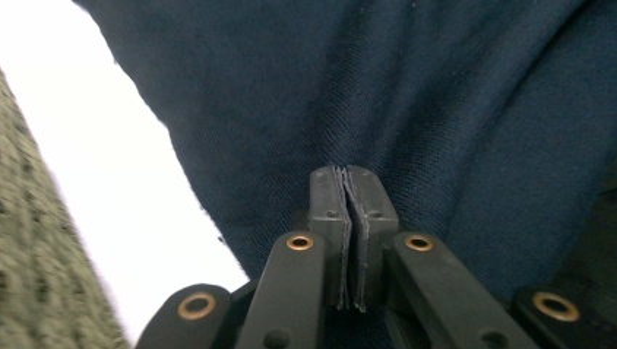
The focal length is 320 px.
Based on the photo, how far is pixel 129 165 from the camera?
0.145 metres

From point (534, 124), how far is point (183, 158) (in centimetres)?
16.3

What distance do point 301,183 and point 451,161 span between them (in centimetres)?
5.9

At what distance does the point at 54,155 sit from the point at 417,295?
16.5cm

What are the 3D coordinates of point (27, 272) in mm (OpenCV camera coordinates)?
(-85, 30, 95)

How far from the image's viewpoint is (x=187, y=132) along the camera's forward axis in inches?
5.33

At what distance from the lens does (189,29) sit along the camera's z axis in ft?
0.533

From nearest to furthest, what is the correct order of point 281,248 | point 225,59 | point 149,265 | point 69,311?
point 281,248
point 69,311
point 149,265
point 225,59

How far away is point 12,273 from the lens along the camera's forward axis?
90mm

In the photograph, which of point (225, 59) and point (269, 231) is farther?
point (225, 59)

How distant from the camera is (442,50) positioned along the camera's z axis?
0.528 feet

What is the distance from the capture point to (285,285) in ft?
0.195

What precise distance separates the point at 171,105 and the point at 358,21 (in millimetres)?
96

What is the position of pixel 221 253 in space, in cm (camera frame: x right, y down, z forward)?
(-3.3, 3.0, 12.0)

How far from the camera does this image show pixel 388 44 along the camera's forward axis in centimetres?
14.6

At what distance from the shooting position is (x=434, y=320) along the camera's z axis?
53mm

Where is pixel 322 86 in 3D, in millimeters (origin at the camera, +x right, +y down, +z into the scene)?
(6, -39, 140)

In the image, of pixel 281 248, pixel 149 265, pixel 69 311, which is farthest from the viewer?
pixel 149 265

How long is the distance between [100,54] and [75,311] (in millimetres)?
132

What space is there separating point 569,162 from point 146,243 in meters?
0.187

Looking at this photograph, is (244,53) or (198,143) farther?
(244,53)

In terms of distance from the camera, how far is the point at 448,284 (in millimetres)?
59

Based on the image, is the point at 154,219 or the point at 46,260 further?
the point at 154,219
